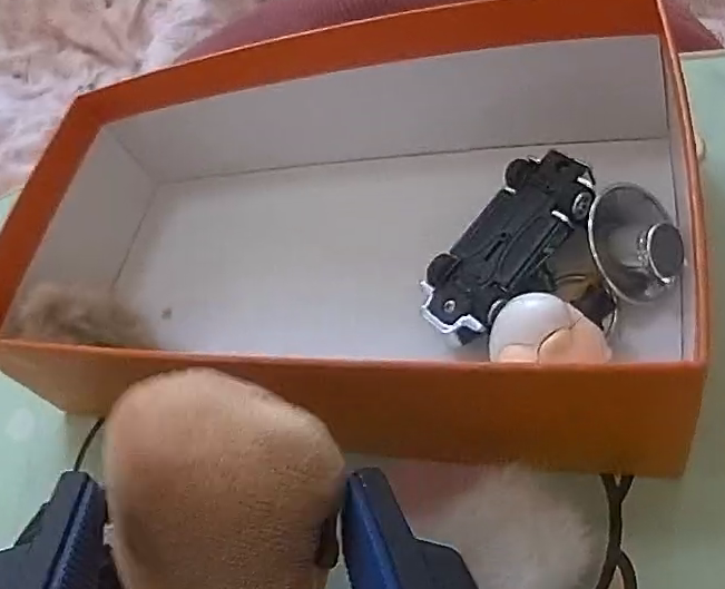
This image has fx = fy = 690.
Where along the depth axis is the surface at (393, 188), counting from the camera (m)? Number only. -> 0.267
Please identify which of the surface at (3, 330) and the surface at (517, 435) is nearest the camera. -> surface at (517, 435)
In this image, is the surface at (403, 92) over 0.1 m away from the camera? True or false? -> true
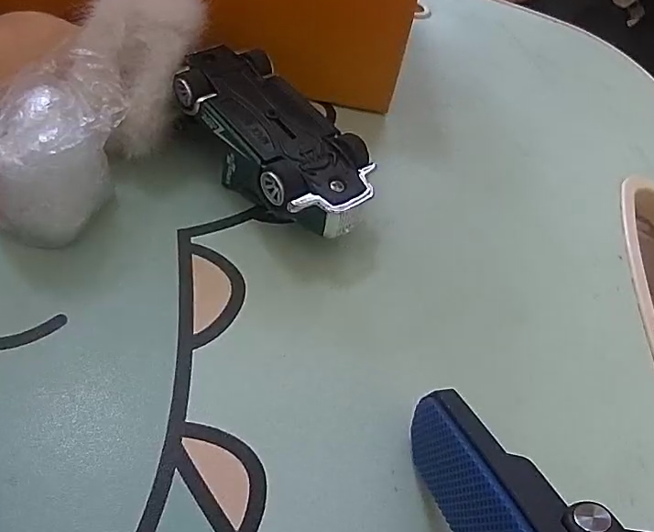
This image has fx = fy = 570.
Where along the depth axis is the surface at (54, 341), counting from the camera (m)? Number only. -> 0.118
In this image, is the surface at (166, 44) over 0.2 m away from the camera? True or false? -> false
